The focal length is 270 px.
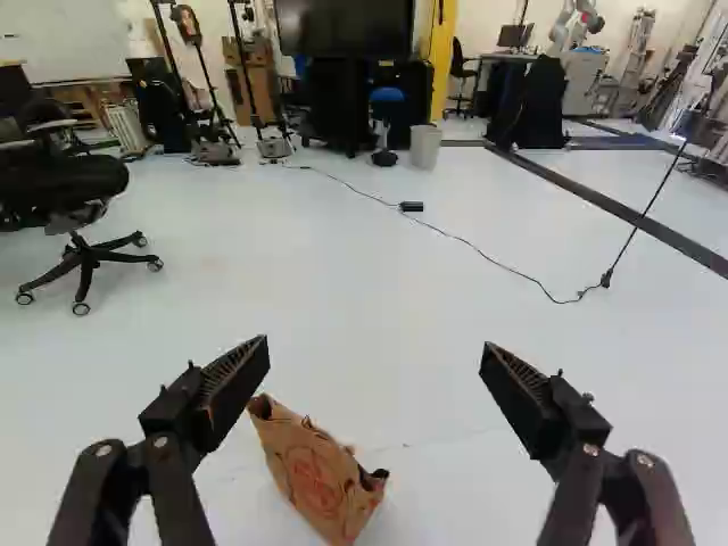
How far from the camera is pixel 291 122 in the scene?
3.967 metres

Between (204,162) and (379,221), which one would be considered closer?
(379,221)

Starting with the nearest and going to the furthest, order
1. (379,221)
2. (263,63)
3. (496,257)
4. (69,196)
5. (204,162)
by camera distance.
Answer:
(69,196) < (496,257) < (379,221) < (204,162) < (263,63)

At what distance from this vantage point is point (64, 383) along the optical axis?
99.4 cm

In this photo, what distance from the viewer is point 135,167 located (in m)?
2.923

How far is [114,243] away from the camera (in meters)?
1.488

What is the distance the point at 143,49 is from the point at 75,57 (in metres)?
2.440

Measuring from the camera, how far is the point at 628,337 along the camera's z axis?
49.17 inches

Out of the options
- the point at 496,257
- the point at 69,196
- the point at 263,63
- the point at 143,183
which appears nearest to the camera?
the point at 69,196

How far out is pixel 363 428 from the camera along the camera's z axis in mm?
946

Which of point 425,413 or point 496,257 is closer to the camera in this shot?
point 425,413

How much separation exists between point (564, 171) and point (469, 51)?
107.84 inches

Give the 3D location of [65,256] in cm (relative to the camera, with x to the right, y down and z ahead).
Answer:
(-182.4, -16.4, 156.6)

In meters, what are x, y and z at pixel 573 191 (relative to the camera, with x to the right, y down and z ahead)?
(1.916, -0.887, 2.583)

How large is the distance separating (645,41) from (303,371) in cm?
783.6

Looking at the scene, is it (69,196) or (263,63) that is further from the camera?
(263,63)

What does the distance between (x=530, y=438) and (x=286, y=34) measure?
3.379m

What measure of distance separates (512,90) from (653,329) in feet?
10.739

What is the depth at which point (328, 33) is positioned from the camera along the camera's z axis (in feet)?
7.475

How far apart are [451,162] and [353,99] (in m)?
1.258

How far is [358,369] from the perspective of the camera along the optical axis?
3.648ft

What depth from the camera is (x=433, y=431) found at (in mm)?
942

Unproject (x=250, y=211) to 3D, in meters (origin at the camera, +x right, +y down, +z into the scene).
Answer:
(-0.968, -0.577, 2.143)
